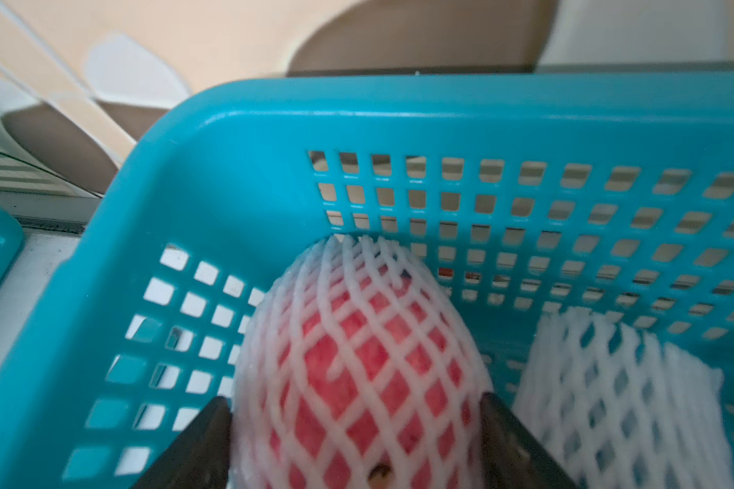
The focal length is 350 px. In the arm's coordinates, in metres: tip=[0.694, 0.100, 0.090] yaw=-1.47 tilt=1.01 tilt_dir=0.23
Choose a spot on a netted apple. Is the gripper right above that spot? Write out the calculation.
Netted apple: pixel (358, 343)
Going straight down, the gripper lands at: (348, 416)
Offset right in the image ≈ 0.005 m
Offset up in the image ≈ 0.015 m
Image right, in the arm's axes = (cos(yaw), sin(yaw)) = (cos(-1.47), sin(-1.47)) = (0.101, -0.995)
Image up, in the arm's axes = (-sin(yaw), cos(yaw)) = (0.995, 0.101)
Move = offset right · image right + offset up · image up = 0.005 · (0.101, -0.995) + 0.015 · (0.995, 0.101) = (0.015, -0.003) m
New position = tip + move = (0.694, 0.100) + (0.015, -0.003) = (0.709, 0.097) m
Length of the move = √(0.015² + (-0.003)²) = 0.015 m
Lined up (within 0.02 m)? 0.015 < 0.02, so yes
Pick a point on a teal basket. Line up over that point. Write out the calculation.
Teal basket: pixel (379, 116)
Going straight down, the gripper lands at: (348, 416)
Offset right in the image ≈ 0.015 m
Offset up in the image ≈ 0.064 m
Image right, in the arm's axes = (cos(yaw), sin(yaw)) = (cos(-1.47), sin(-1.47)) = (0.101, -0.995)
Image up, in the arm's axes = (-sin(yaw), cos(yaw)) = (0.995, 0.101)
Move = offset right · image right + offset up · image up = 0.015 · (0.101, -0.995) + 0.064 · (0.995, 0.101) = (0.065, -0.008) m
New position = tip + move = (0.694, 0.100) + (0.065, -0.008) = (0.759, 0.092) m
Length of the move = √(0.065² + (-0.008)²) = 0.065 m
Lined up already (within 0.02 m)? 0.065 ≥ 0.02, so no
